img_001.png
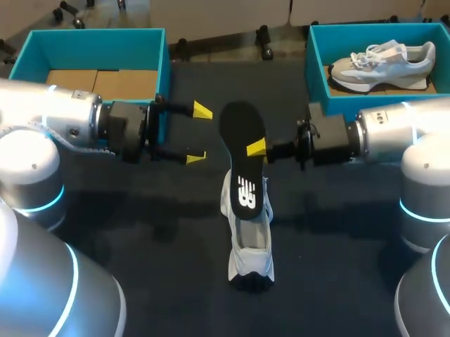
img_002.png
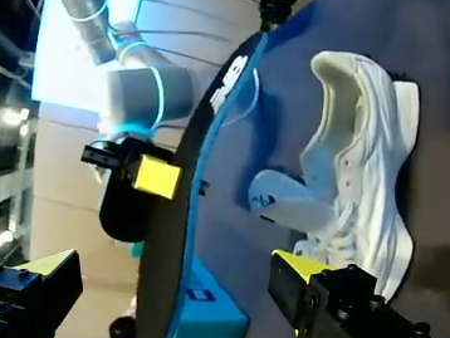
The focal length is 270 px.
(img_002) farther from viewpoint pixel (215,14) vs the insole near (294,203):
Pixel (215,14)
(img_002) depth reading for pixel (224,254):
63 centimeters
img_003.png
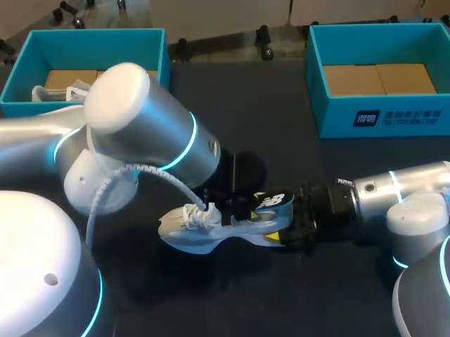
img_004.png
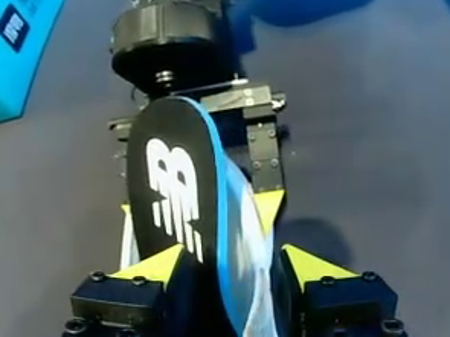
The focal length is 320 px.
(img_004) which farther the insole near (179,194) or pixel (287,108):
Pixel (287,108)
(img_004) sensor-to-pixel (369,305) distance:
7 centimeters
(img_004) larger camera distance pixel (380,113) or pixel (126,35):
Pixel (380,113)
